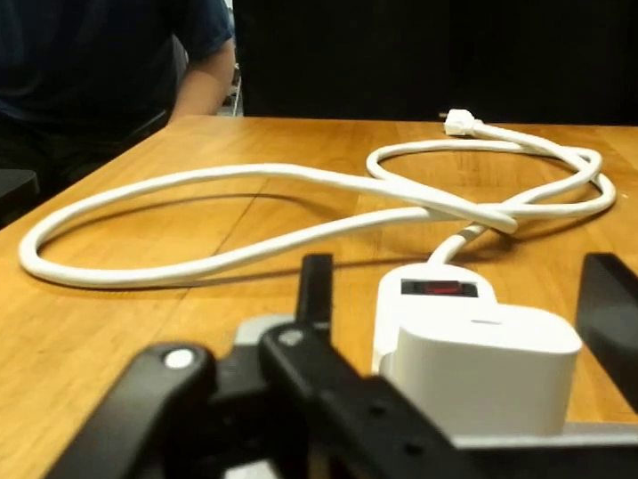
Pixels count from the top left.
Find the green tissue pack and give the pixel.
can't see any green tissue pack

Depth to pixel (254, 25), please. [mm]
about 873 mm

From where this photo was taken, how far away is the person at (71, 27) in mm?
about 960 mm

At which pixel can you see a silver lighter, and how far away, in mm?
not in the image

